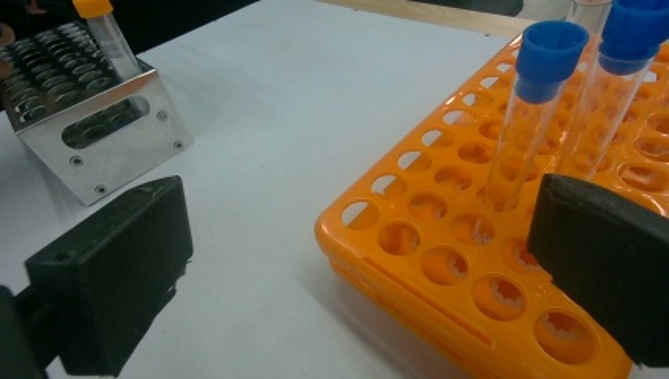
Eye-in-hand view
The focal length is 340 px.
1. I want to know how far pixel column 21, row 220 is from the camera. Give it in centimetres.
28 centimeters.
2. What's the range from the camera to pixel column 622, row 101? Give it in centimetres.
11 centimeters.
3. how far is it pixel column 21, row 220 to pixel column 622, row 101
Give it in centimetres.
39 centimeters.
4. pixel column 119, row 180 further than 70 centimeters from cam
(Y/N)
N.
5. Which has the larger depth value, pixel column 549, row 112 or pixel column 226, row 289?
Pixel column 226, row 289.
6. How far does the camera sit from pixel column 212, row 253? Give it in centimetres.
22 centimeters.
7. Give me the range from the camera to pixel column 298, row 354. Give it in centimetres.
17 centimeters.
